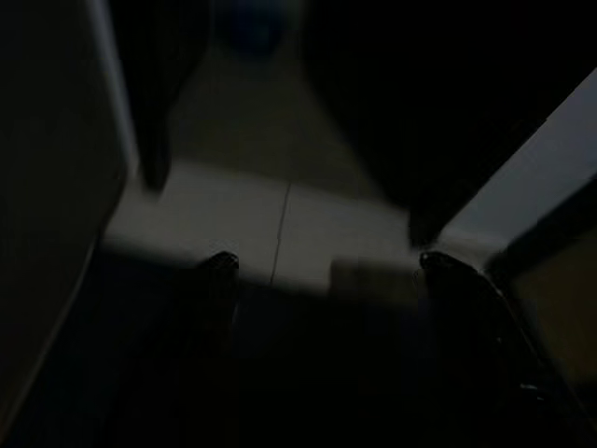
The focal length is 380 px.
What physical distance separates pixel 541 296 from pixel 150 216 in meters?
1.002

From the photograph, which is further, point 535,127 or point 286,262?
point 286,262

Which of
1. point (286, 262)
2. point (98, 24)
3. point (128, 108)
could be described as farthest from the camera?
point (286, 262)

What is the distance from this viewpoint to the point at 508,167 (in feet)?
2.728

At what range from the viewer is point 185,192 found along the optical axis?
1041mm

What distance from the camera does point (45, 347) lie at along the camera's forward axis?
0.743 meters

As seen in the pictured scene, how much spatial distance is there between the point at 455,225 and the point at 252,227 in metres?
0.536

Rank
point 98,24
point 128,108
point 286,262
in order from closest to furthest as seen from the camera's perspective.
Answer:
point 98,24 < point 128,108 < point 286,262

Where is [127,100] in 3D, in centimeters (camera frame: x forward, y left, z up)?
(79.0, 36.7, 25.5)

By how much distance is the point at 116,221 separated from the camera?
943 millimetres

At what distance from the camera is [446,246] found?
1.060 meters

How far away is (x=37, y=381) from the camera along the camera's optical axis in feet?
2.350

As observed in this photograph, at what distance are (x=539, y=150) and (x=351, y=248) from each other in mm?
492

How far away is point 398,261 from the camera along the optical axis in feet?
3.432

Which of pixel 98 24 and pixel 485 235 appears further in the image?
pixel 485 235

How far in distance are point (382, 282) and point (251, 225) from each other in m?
0.379

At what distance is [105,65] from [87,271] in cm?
44.3

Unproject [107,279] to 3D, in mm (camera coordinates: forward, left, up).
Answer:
(854, 441, -128)

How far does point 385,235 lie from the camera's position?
43.07 inches

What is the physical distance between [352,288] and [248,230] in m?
0.311

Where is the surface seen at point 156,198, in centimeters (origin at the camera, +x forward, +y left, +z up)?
(101.0, 39.1, 6.5)

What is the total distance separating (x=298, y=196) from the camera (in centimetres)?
112.0
